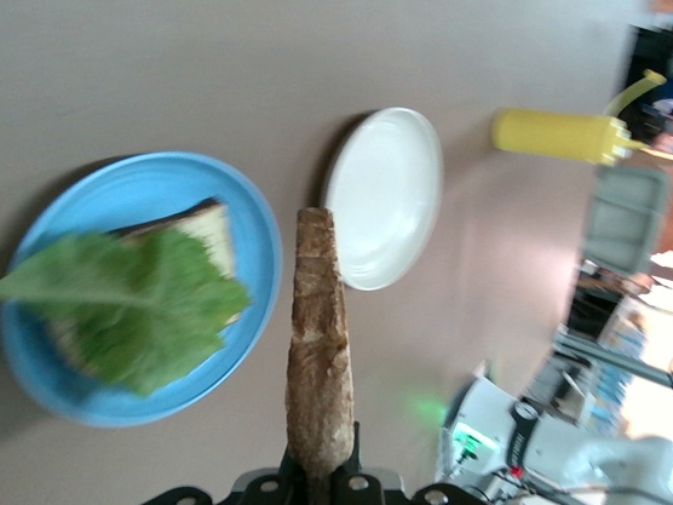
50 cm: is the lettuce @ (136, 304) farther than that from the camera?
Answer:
No
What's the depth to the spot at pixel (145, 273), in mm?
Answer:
314 mm
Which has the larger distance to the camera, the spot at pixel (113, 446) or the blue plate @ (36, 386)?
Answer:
The spot at pixel (113, 446)
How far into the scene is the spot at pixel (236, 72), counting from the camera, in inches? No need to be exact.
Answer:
14 in
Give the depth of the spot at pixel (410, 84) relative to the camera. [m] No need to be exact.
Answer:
0.53 m
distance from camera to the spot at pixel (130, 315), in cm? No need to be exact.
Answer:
31 cm
